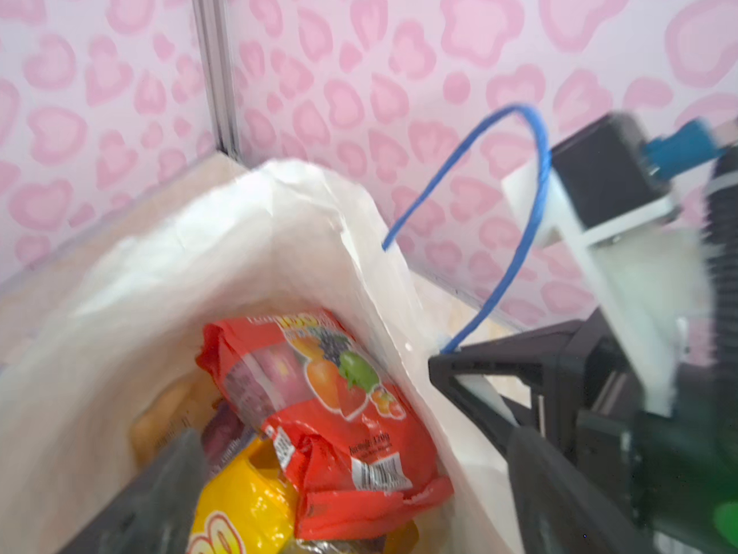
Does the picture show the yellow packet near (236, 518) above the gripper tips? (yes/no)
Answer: No.
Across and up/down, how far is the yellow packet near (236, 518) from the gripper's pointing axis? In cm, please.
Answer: 6.6 centimetres to the left, 14.6 centimetres down.
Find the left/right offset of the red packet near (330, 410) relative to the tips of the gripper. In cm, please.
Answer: 1.4 centimetres to the left.
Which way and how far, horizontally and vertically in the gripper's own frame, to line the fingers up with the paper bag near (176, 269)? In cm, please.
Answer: 11.4 centimetres to the left, 4.6 centimetres down.
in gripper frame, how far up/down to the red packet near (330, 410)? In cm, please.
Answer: 12.2 centimetres down.
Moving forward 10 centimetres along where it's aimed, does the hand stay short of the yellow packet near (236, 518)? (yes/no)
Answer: No.
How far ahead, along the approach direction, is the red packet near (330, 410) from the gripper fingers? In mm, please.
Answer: 113 millimetres.
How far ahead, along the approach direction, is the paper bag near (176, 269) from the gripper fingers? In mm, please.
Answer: 154 millimetres.
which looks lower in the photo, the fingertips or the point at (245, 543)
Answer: The point at (245, 543).
